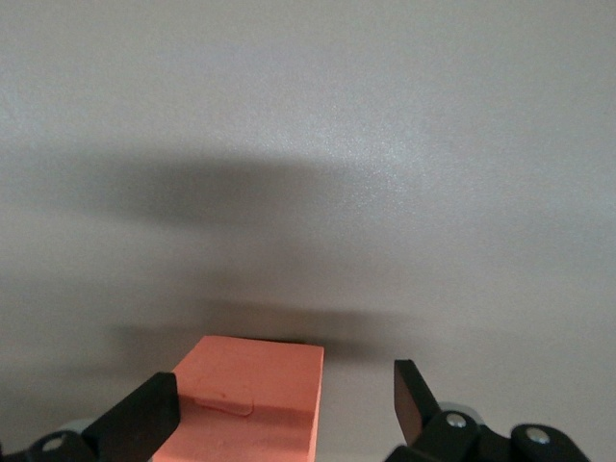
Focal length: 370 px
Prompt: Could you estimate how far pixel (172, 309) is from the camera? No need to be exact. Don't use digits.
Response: nineteen centimetres

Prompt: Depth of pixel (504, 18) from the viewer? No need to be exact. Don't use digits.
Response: eighteen centimetres

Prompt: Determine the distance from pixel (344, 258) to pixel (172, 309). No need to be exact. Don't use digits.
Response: nine centimetres

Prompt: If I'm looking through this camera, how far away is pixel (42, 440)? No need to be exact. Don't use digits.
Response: eleven centimetres

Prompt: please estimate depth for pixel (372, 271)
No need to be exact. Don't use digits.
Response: nineteen centimetres

